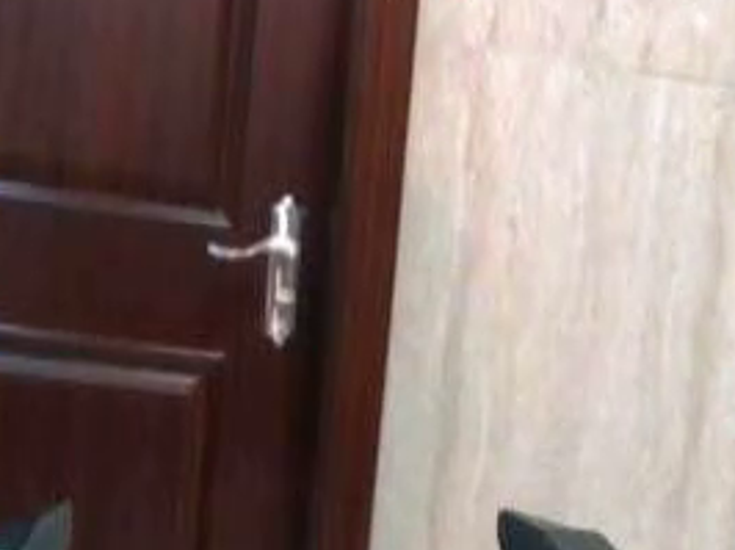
### distance from camera to the silver door handle near [280, 255]? Round it.
116 cm

### Range to the spot at [100, 64]? Round it.
112 cm

### Not the pixel distance, the real one: how far is the silver door handle near [280, 255] from the spot at [507, 40]? Round it.
35 cm

### Distance between the spot at [258, 48] and the spot at [305, 515] please
Round it.
46 cm

### Using depth, how far is the spot at [584, 509] from the spot at [554, 479]? Round it.
5 cm

### What depth does the camera see the spot at [258, 48] at? Round it.
116 cm

